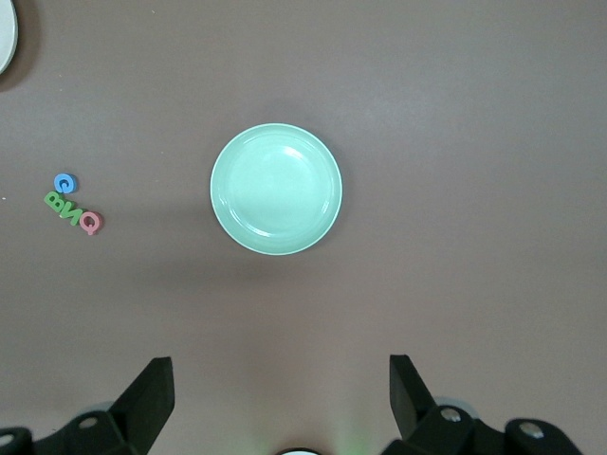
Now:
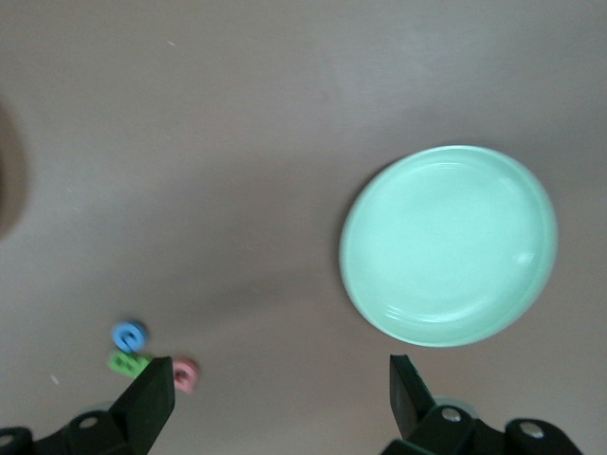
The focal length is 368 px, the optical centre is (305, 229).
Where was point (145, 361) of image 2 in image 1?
[69, 203]
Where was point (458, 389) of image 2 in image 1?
[267, 292]
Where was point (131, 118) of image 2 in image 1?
[114, 45]
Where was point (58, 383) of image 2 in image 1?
[5, 201]
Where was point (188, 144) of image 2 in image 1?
[143, 73]
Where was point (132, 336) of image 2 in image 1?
[67, 183]
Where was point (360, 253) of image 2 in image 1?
[225, 175]
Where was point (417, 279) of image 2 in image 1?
[257, 205]
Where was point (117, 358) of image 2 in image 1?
[51, 196]
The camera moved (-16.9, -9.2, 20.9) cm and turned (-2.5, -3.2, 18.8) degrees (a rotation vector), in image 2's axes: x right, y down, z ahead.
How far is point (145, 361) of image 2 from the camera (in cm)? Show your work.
Match in image 1: (69, 203)
Lens distortion: small
Without the rotation = (69, 203) rotated by (2.5, 3.2, -18.8) degrees = (98, 260)
Disparity in y = 260 − 361 = -101 px
Pixels from centre = 260 − 229 = 31 px
Depth = (focal length × move down − pixels from centre × move ahead) / disparity = (368 × (-9.2) − 31 × 20.9) / (-101) = (-3385.6 − 647.9) / (-101) = -4033.5 / (-101) = 39.9 cm
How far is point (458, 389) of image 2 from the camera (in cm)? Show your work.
Match in image 1: (267, 292)
Lens distortion: small
Without the rotation = (267, 292) rotated by (2.5, 3.2, -18.8) degrees = (307, 281)
Disparity in x = 307 − 458 = -151 px
Pixels from centre = 307 − 305 = 2 px
Depth = (focal length × move right − pixels from centre × move ahead) / disparity = (368 × (-16.9) − 2 × 20.9) / (-151) = (-6219.2 − 41.8) / (-151) = -6261 / (-151) = 41.5 cm
